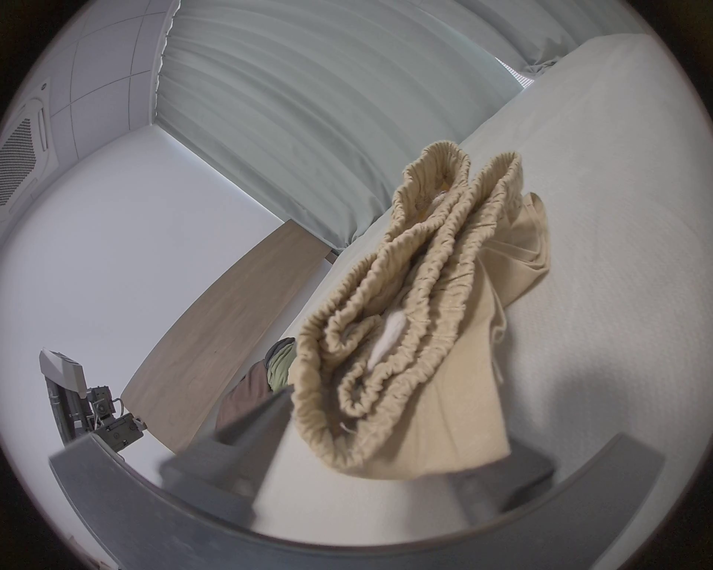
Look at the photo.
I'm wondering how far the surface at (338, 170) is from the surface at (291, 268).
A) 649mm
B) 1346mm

A

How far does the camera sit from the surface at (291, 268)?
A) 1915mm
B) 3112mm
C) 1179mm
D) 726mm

C

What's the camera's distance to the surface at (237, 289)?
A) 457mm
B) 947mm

B

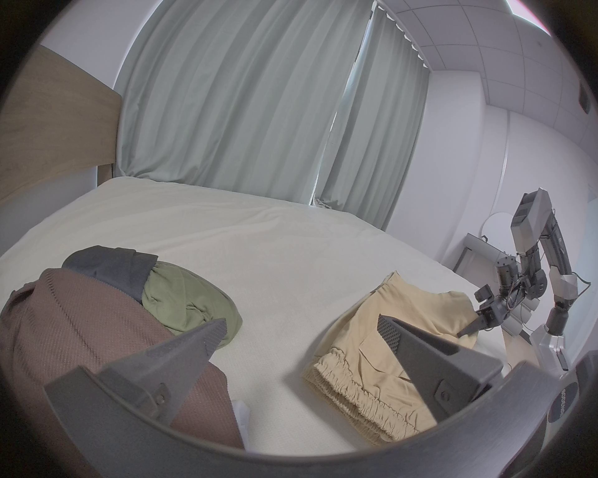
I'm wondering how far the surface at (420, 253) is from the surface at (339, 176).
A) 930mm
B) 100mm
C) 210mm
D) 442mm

A

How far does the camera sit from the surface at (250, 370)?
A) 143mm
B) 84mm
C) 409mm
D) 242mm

A

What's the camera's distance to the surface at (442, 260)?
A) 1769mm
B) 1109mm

A

